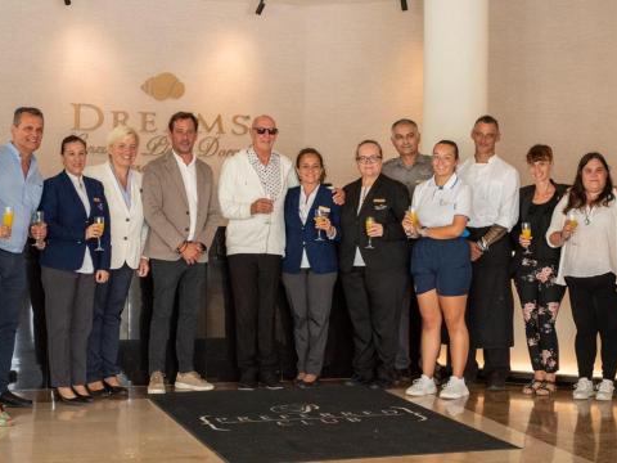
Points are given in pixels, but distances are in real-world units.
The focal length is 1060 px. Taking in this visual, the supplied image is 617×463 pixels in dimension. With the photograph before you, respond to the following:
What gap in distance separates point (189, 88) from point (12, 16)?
1.76 metres

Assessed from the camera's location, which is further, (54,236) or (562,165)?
(562,165)

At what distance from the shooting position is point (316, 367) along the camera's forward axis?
7.32 meters

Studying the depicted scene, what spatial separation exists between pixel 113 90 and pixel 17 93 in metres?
0.89

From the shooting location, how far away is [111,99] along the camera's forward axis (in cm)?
1010

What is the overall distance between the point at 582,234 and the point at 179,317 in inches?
109

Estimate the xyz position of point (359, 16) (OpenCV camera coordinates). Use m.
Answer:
(0.49, -2.09, 10.25)

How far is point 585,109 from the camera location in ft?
31.1

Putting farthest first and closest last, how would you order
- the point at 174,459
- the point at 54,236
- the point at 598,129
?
1. the point at 598,129
2. the point at 54,236
3. the point at 174,459

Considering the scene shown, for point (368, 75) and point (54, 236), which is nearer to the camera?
point (54, 236)

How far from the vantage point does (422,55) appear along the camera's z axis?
10207 millimetres

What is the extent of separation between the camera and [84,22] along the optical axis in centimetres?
1005

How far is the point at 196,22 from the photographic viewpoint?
10310mm

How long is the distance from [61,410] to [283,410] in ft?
4.34

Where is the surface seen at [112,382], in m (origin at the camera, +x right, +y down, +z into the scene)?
(-1.27, 0.98, 6.86)

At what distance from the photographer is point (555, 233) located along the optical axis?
7.02m

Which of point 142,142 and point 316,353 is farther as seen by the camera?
point 142,142

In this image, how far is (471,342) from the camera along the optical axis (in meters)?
7.41

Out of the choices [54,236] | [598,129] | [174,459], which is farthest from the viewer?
[598,129]

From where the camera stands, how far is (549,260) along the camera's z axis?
7.09m

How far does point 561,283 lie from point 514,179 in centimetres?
77

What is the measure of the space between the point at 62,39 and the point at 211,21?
144 centimetres

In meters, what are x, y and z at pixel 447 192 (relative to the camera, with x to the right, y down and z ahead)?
(0.91, -0.26, 6.90)
